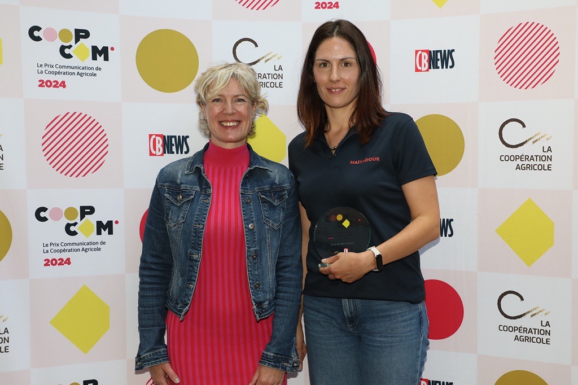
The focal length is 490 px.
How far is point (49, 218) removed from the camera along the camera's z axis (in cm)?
228

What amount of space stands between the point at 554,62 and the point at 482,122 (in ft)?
1.32

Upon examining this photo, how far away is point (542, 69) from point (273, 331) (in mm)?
1686

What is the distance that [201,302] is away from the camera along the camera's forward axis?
181 cm

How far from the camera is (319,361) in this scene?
186 cm

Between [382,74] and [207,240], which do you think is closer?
[207,240]

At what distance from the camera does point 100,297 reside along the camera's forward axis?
7.70 ft

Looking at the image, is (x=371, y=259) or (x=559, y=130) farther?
(x=559, y=130)

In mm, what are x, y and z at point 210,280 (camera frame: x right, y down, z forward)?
(-289, 325, 1802)

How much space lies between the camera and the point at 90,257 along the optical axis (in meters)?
2.33

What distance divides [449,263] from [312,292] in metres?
0.88

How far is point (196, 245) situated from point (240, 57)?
1.09 meters

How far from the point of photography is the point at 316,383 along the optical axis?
1896mm

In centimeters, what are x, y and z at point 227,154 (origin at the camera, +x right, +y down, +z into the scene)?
(-24, -15, 191)

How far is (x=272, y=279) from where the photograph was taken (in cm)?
184

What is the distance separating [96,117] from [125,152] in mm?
208

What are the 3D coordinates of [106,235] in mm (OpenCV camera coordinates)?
(-871, 207, 2348)

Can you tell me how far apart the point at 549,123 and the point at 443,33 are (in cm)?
64

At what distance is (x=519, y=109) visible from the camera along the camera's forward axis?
228 centimetres

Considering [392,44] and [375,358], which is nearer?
[375,358]

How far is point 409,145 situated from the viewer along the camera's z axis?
1.72 meters
